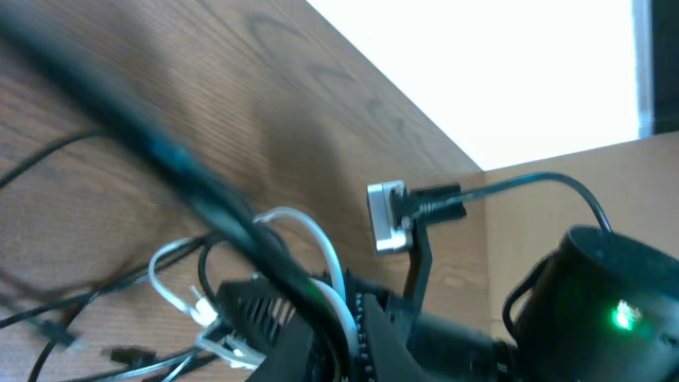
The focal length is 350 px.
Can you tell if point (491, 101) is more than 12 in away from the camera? Yes
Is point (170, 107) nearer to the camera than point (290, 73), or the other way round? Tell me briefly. Closer: point (170, 107)
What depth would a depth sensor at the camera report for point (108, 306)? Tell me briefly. Approximately 10.3 in.
